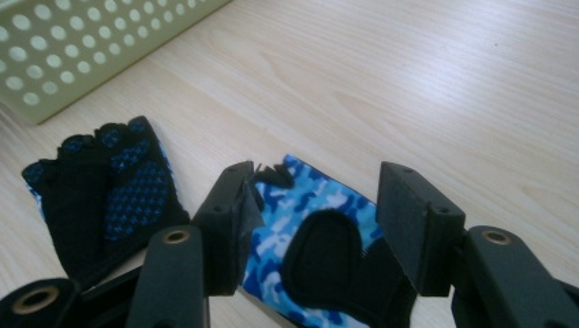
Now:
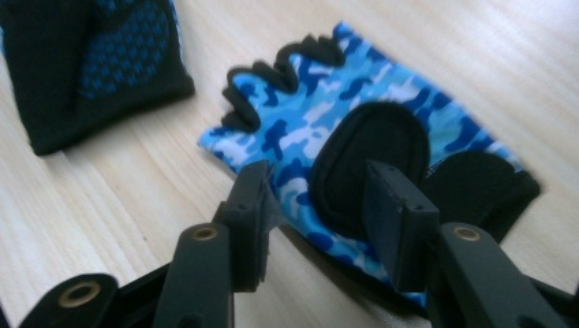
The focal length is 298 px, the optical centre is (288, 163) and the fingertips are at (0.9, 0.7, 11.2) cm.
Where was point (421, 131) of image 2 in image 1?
[352, 225]
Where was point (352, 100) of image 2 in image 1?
[303, 211]
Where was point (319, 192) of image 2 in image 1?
[288, 279]
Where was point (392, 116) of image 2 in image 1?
[332, 218]
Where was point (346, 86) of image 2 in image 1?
[297, 202]
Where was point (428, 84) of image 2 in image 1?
[351, 192]
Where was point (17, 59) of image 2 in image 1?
[56, 219]
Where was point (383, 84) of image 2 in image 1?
[322, 196]
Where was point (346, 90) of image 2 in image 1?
[298, 205]
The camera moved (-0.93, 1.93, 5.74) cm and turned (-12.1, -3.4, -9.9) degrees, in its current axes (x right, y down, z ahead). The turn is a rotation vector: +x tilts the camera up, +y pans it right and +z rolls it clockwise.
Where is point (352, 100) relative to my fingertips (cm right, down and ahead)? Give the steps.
Same point in image 1: (303, 211)
Lens distortion: small
Without the rotation = (303, 211) rotated by (12.1, 3.4, 9.9) degrees = (317, 151)
Shift in y = 151 - 100 = 51 px
Pixels from centre = 151 - 163 = -12 px
Depth = (focal length × move down - pixels from centre × move ahead) / shift = (298 × 1.93 - (-12) × 5.74) / 51 = (575.14 - (-68.88)) / 51 = 644.02 / 51 = 12.6 cm
Right of the camera = (x - centre x) × depth / focal length = (352 - 288) × 12.6 / 298 = 2.7 cm
Down from the camera = (y - centre y) × depth / focal length = (100 - 163) × 12.6 / 298 = -2.7 cm
From the fingertips = (right, down, depth) - fingertips = (2.7, -2.7, 12.6) - (0.9, 0.7, 11.2) = (1.8, -3.4, 1.4) cm
Between the fingers? no
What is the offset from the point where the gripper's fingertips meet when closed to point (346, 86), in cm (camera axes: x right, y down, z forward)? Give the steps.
Same point in image 1: (297, 202)
Lens distortion: small
Without the rotation = (297, 202) rotated by (12.1, 3.4, 9.9) degrees = (313, 142)
Shift in y = 142 - 86 = 56 px
Pixels from centre = 142 - 163 = -21 px
Depth = (focal length × move down - pixels from centre × move ahead) / shift = (298 × 1.93 - (-21) × 5.74) / 56 = (575.14 - (-120.54)) / 56 = 695.68 / 56 = 12.4 cm
Right of the camera = (x - centre x) × depth / focal length = (346 - 288) × 12.4 / 298 = 2.4 cm
Down from the camera = (y - centre y) × depth / focal length = (86 - 163) × 12.4 / 298 = -3.2 cm
From the fingertips = (right, down, depth) - fingertips = (2.4, -3.2, 12.4) - (0.9, 0.7, 11.2) = (1.5, -3.9, 1.2) cm
Between the fingers? no
